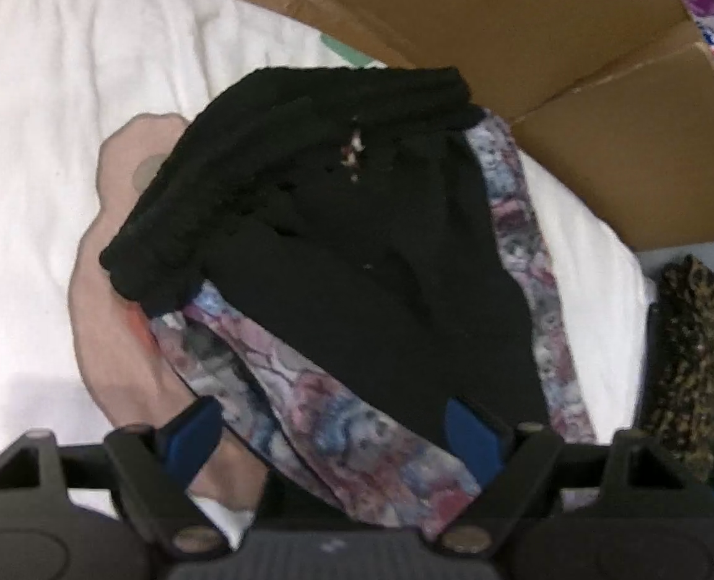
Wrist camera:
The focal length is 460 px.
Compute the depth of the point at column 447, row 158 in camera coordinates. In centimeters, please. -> About 28.9 centimeters.
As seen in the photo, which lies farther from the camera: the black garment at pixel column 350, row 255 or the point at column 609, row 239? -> The point at column 609, row 239.
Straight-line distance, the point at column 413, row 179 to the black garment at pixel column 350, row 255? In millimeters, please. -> About 68 millimeters.
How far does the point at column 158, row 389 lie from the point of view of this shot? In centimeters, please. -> About 20.3 centimeters.
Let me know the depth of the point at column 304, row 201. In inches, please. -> About 8.9 inches.
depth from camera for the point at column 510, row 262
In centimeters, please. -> About 32.3 centimeters.
